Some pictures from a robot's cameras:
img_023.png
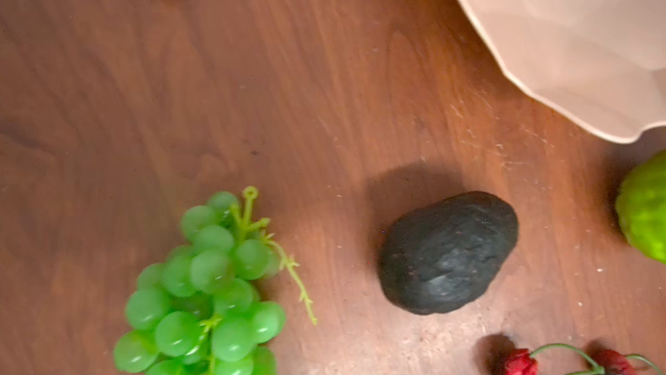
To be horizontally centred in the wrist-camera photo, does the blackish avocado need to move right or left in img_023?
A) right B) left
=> B)
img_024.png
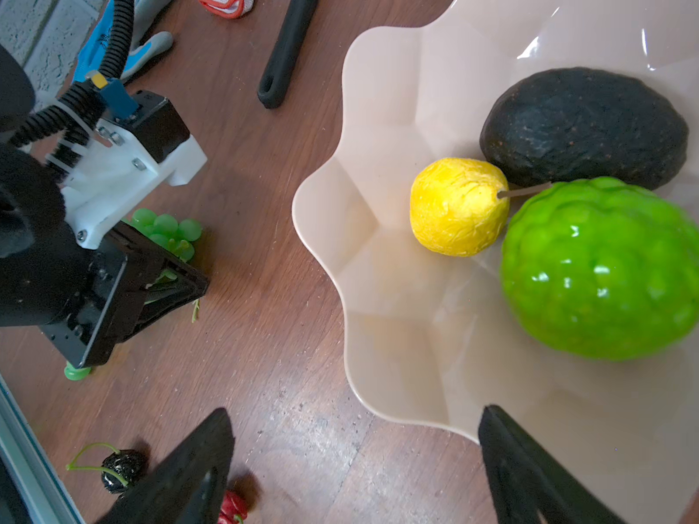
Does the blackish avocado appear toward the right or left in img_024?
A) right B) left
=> A)
